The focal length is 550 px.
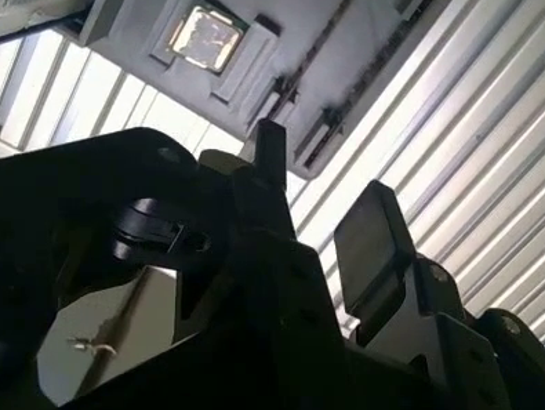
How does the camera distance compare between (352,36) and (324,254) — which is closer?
(352,36)

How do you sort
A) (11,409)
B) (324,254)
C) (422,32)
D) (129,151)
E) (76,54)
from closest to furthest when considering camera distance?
(11,409)
(129,151)
(422,32)
(76,54)
(324,254)

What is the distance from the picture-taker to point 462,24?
320 mm

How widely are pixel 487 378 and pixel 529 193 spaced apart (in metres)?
0.321

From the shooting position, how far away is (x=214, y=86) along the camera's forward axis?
0.341 m

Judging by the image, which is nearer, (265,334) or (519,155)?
(265,334)

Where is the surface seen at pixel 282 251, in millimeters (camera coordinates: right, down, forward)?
(2, 8, 91)

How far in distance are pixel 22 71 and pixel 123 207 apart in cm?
31.2

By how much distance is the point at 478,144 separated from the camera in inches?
14.01

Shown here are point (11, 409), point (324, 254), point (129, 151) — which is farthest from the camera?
point (324, 254)

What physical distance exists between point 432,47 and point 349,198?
11.5 centimetres

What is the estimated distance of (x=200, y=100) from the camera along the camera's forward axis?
35.0cm

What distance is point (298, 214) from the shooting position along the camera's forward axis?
394 mm

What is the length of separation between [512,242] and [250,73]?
223 millimetres

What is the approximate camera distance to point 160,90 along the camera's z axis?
0.352 m

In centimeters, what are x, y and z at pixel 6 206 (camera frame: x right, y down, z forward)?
(-4.0, 0.0, 8.3)

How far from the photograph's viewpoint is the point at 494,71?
332 millimetres

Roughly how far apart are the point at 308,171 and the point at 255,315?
0.267m

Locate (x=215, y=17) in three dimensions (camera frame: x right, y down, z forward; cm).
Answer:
(-3.3, -11.0, 31.9)

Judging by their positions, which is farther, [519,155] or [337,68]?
[519,155]

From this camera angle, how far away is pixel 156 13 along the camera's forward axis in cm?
32.7

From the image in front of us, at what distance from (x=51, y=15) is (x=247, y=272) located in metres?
0.236

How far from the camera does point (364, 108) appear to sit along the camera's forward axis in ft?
1.127
